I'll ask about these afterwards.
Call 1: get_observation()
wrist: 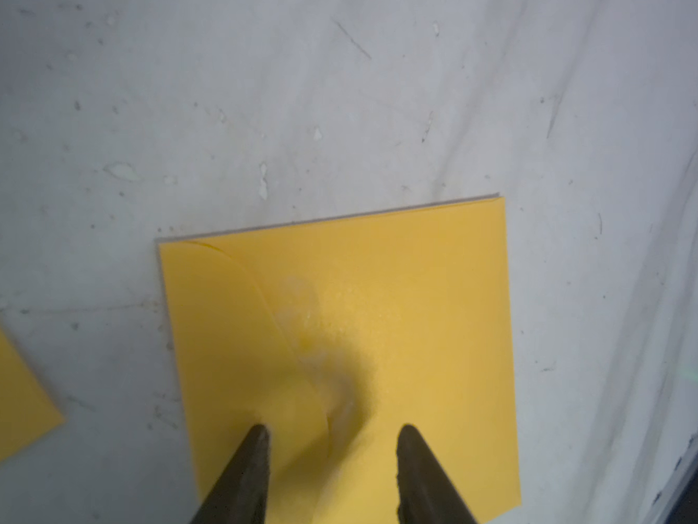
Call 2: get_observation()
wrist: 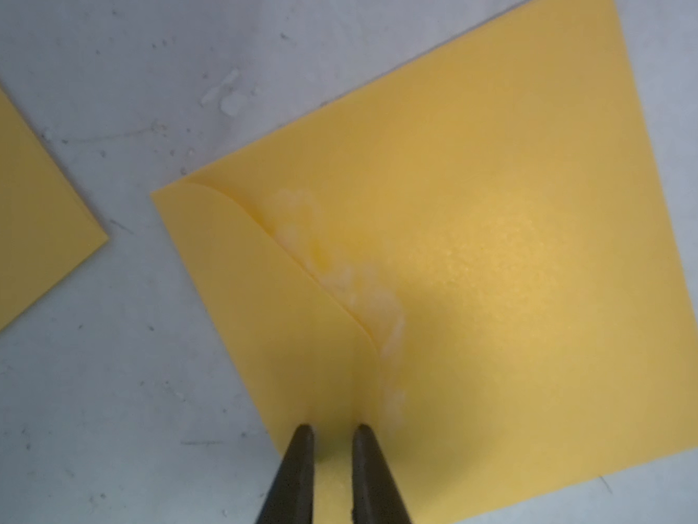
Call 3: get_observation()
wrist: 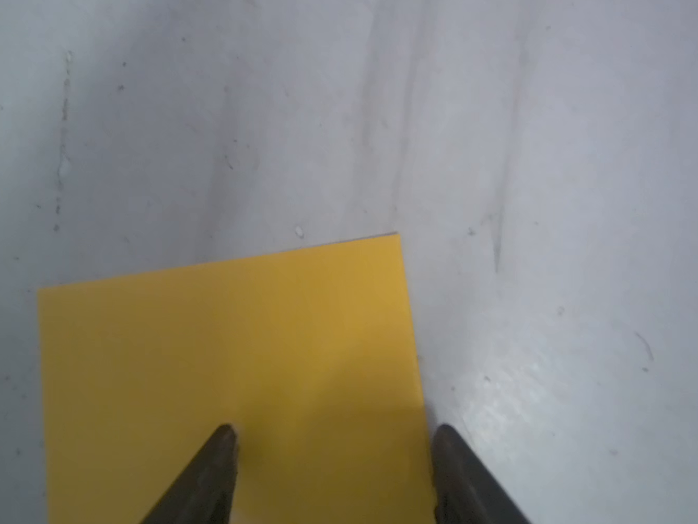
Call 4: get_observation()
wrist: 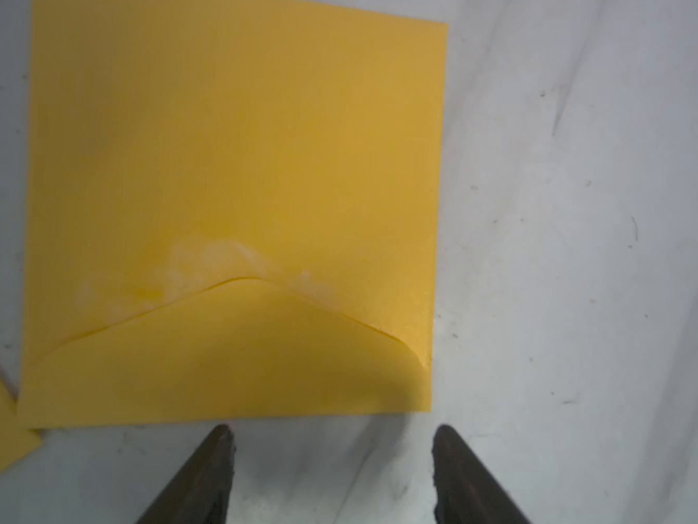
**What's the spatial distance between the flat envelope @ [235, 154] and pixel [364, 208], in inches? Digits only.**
1.5

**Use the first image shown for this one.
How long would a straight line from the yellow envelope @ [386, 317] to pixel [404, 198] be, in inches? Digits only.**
1.4

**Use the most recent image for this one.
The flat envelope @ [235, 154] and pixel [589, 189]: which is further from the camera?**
pixel [589, 189]

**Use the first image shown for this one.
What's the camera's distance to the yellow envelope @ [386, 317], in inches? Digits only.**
4.4

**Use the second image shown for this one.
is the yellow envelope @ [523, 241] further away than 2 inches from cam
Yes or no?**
Yes

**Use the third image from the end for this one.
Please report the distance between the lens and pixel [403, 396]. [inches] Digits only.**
3.8

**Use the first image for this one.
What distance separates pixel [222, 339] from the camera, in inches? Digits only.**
3.7

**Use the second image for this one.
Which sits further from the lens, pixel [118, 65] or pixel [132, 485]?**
pixel [132, 485]

